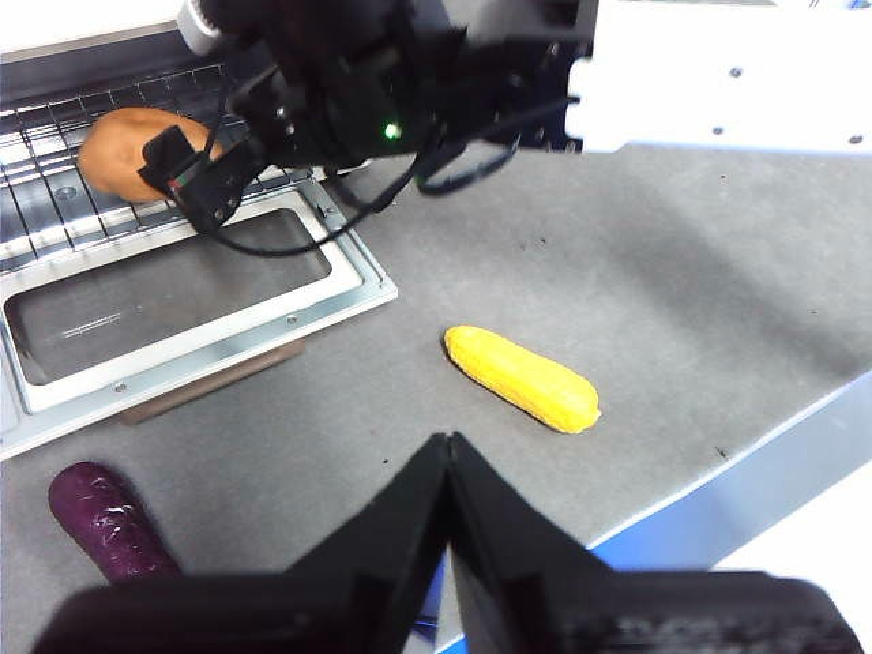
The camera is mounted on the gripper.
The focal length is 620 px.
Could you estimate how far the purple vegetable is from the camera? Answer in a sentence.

It's about 0.377 metres away.

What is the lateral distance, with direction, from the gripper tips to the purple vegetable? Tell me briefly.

Close to 0.216 metres to the left.

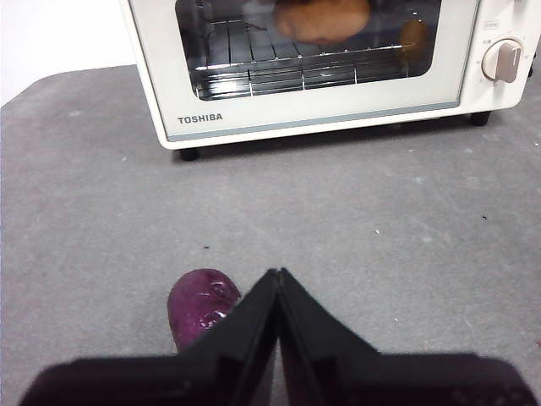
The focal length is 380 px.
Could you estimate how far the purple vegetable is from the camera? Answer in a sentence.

It's about 0.210 metres away.

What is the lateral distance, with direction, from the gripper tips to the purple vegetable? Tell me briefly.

Close to 0.041 metres to the left.

